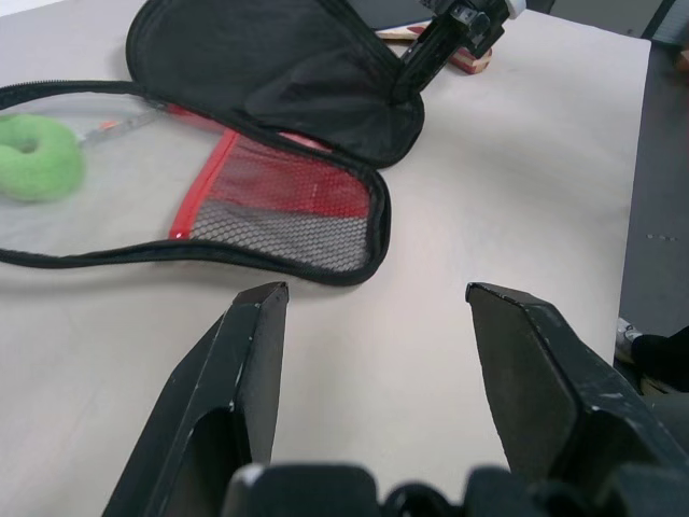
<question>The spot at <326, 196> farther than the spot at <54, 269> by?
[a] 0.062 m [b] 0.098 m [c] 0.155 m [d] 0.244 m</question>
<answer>[a] 0.062 m</answer>
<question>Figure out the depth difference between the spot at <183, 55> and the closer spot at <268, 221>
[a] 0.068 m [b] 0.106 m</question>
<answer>[b] 0.106 m</answer>
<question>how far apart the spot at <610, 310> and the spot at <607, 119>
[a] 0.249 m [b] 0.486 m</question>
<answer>[a] 0.249 m</answer>
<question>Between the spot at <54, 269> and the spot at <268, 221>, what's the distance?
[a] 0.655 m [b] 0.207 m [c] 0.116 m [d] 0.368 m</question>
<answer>[c] 0.116 m</answer>
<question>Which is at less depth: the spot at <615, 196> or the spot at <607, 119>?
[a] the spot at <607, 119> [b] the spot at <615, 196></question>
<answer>[b] the spot at <615, 196></answer>
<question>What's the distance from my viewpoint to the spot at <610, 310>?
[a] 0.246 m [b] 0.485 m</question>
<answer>[a] 0.246 m</answer>
